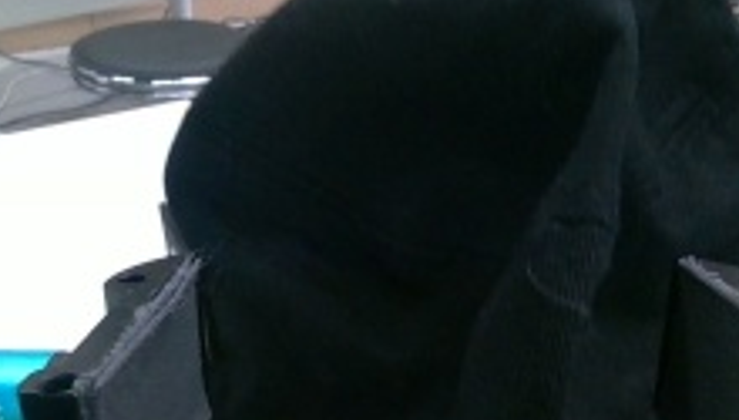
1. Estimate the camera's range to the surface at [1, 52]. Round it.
About 218 centimetres
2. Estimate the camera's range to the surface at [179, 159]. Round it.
About 16 centimetres
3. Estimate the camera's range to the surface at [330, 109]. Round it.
About 14 centimetres
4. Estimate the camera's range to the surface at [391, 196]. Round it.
About 15 centimetres
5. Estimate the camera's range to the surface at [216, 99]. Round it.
About 16 centimetres
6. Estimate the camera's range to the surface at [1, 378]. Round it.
About 8 centimetres
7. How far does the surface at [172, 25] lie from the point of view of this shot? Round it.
About 135 centimetres
